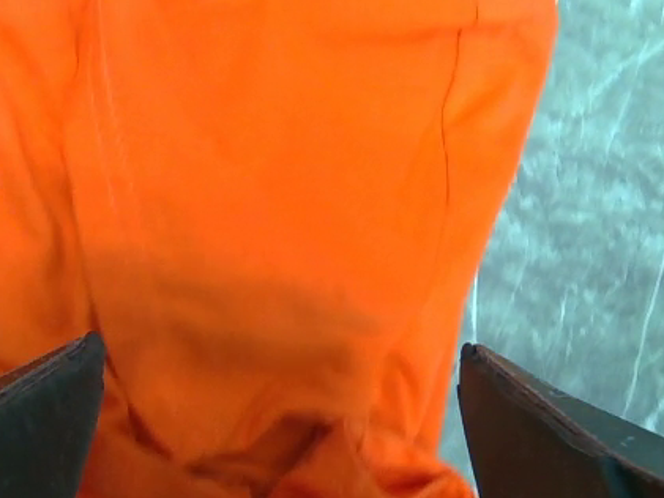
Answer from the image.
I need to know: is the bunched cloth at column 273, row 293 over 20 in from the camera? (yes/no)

no

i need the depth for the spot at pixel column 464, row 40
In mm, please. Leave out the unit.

254

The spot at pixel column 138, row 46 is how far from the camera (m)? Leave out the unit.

0.180

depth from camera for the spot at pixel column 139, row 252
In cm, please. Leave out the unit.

18.4

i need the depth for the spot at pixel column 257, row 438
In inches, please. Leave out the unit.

8.0

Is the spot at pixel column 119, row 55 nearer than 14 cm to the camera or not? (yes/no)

no

